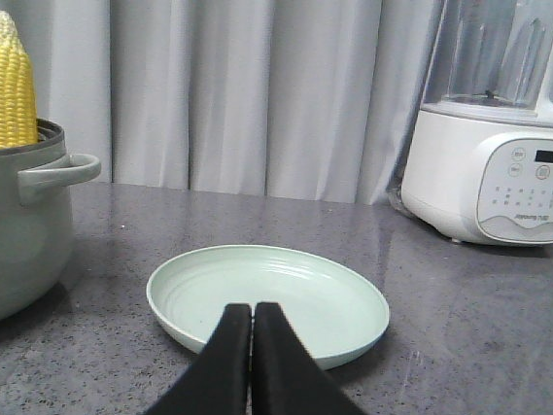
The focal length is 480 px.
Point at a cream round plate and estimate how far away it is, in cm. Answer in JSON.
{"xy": [335, 311], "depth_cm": 41.5}
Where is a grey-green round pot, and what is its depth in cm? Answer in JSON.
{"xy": [7, 201], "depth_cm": 32.2}
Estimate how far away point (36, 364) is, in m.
0.327
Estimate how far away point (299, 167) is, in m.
0.805
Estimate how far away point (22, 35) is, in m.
0.721
